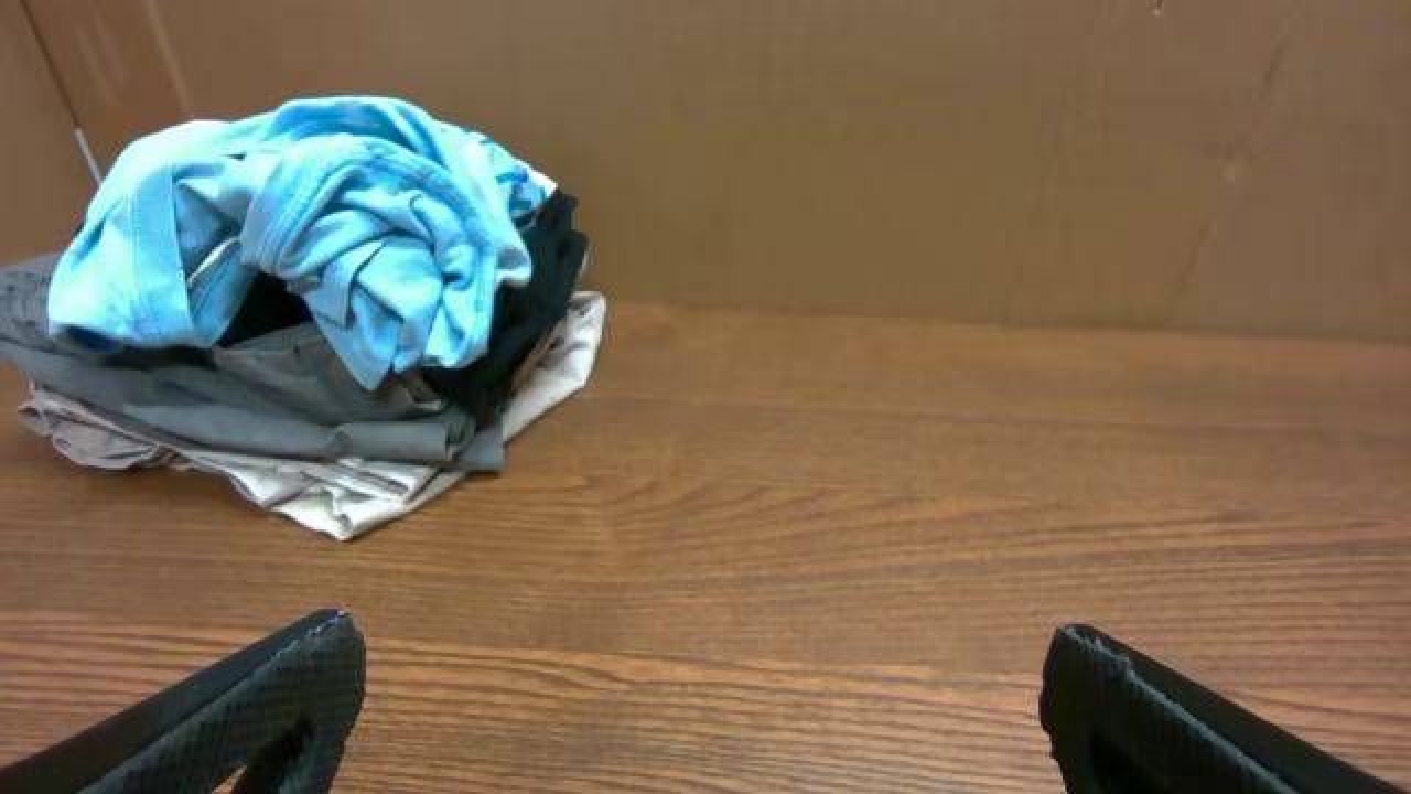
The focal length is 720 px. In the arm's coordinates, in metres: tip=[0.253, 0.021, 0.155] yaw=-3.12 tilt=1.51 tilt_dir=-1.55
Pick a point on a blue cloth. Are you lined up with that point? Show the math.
Blue cloth: at (340, 195)
Going straight down, the gripper lands: below the image
Offset right in the image ≈ -0.165 m
Offset up in the image ≈ 0.260 m
Image right, in the arm's axes = (cos(yaw), sin(yaw)) = (cos(-3.12), sin(-3.12)) = (-1.000, -0.022)
Image up, in the arm's axes = (-sin(yaw), cos(yaw)) = (0.022, -1.000)
Move = offset right × image right + offset up × image up = -0.165 × (-1.000, -0.022) + 0.260 × (0.022, -1.000) = (0.171, -0.256) m
New position = tip + move = (0.253, 0.021) + (0.171, -0.256) = (0.424, -0.235) m
Length of the move = √(0.171² + (-0.256)²) = 0.308 m
Lined up (within 0.02 m)? 0.308 ≥ 0.02, so no
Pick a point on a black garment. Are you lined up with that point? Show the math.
Black garment: at (532, 307)
Going straight down, the gripper lands: below the image
Offset right in the image ≈ -0.094 m
Offset up in the image ≈ 0.312 m
Image right, in the arm's axes = (cos(yaw), sin(yaw)) = (cos(-3.12), sin(-3.12)) = (-1.000, -0.022)
Image up, in the arm's axes = (-sin(yaw), cos(yaw)) = (0.022, -1.000)
Move = offset right × image right + offset up × image up = -0.094 × (-1.000, -0.022) + 0.312 × (0.022, -1.000) = (0.101, -0.310) m
New position = tip + move = (0.253, 0.021) + (0.101, -0.310) = (0.354, -0.289) m
Length of the move = √(0.101² + (-0.310)²) = 0.326 m
Lined up (within 0.02 m)? 0.326 ≥ 0.02, so no
